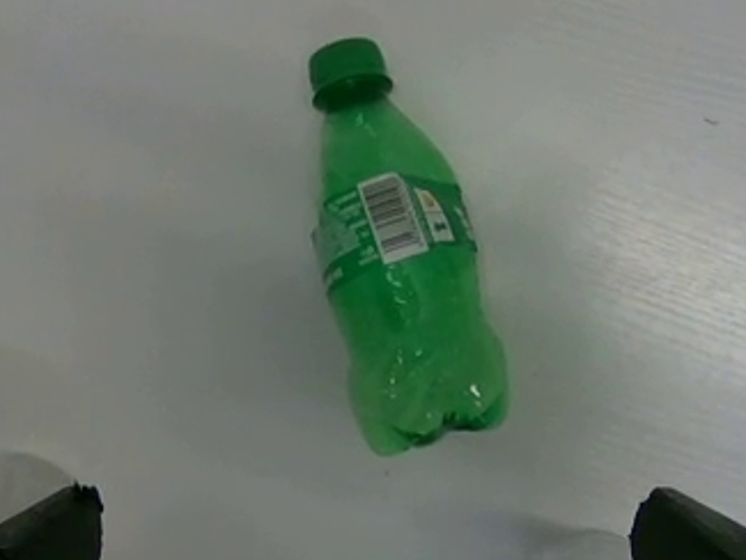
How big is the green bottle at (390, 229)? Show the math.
Physical size ≈ 15.6 cm
Opposite edges: (343, 39), (442, 435)
Apparent size = √((442 - 343)² + (435 - 39)²) = 408 px
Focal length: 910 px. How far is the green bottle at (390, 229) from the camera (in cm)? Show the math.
Distance from the camera = focal length · physical size / apparent size = 910 · 15.6 / 408 = 34.8 cm
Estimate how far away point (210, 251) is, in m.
0.393
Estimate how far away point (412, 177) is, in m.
0.330
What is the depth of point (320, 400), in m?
0.395
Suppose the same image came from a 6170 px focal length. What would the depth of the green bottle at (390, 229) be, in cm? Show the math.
Distance from the camera = focal length · physical size / apparent size = 6170 · 15.6 / 408 = 235.9 cm
